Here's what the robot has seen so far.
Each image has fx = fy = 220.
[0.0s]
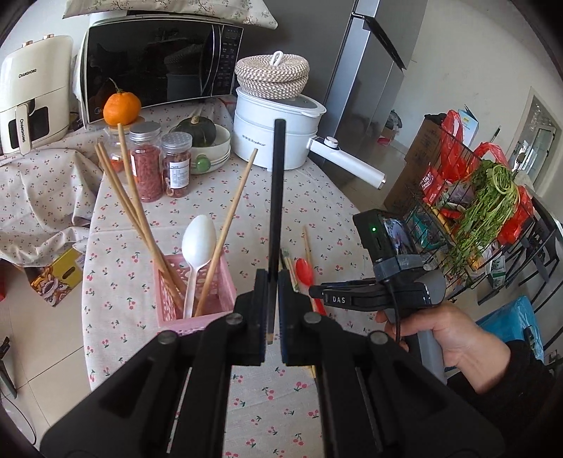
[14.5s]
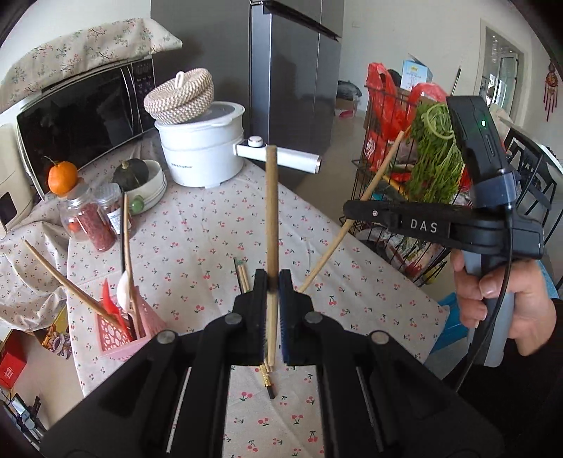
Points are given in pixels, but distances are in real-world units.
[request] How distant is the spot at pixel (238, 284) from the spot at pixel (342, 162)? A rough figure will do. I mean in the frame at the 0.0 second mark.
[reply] 14 inches or so.
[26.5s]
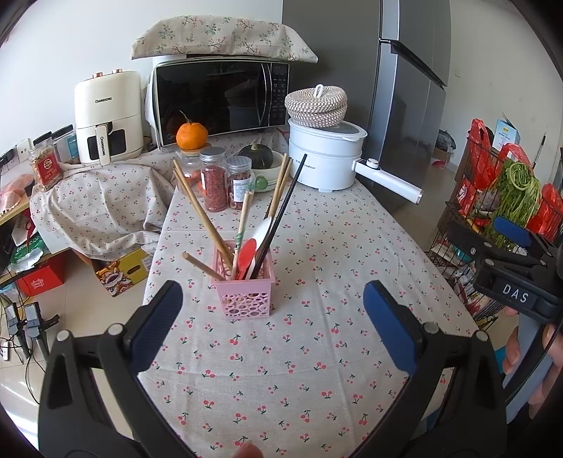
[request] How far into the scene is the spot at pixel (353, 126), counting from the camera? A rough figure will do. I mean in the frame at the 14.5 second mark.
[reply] It's about 81 inches away.
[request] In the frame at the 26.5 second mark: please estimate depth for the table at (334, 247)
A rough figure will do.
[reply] Roughly 17 inches.
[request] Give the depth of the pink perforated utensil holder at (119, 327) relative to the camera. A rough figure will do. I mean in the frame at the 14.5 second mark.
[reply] Maybe 8 inches.
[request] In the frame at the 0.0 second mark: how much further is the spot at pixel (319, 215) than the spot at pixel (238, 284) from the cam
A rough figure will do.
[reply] The gap is 6 inches.
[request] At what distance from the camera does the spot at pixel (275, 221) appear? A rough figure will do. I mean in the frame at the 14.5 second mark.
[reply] About 5 inches.
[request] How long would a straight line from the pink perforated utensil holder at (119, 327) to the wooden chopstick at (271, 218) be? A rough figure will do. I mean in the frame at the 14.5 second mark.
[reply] About 10 inches, straight-line.
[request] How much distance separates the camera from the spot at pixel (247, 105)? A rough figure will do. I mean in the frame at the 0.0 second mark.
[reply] 17 inches.
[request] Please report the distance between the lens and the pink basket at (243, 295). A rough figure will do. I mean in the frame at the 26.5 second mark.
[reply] Close to 10 inches.
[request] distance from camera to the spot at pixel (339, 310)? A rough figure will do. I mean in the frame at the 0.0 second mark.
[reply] Close to 12 inches.
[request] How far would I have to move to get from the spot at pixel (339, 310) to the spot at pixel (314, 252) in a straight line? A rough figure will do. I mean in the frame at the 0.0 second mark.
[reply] Best guess: 5 inches.
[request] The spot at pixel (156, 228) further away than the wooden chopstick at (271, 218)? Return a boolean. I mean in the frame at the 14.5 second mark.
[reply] True
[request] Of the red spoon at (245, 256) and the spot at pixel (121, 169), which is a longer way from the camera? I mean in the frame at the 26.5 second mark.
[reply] The spot at pixel (121, 169) is further.
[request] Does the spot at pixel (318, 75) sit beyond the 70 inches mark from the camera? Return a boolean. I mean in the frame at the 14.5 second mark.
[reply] False
